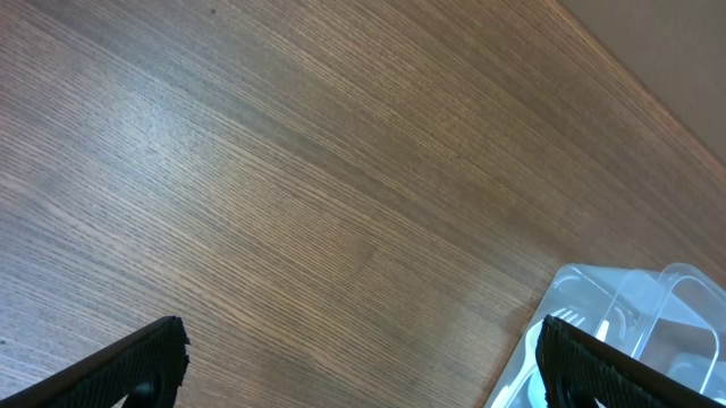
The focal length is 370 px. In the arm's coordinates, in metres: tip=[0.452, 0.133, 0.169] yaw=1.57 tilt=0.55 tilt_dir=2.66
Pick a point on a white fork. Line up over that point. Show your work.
White fork: pixel (525, 374)
Going straight down, the gripper lands at: (296, 257)
Gap right in the picture ≈ 0.197 m
Gap up in the picture ≈ -0.107 m
Picture right, in the arm's axes = (cos(yaw), sin(yaw)) = (cos(1.57), sin(1.57)) = (0.001, 1.000)
Picture up, in the arm's axes = (-sin(yaw), cos(yaw)) = (-1.000, 0.001)
Move = gap right × picture right + gap up × picture up = 0.197 × (0.001, 1.000) + (-0.107) × (-1.000, 0.001) = (0.107, 0.197) m
New position = tip + move = (0.452, 0.133) + (0.107, 0.197) = (0.559, 0.330) m
Distance to move = √(0.107² + 0.197²) = 0.224 m
Already lined up (within 0.02 m)? 0.224 ≥ 0.02, so no
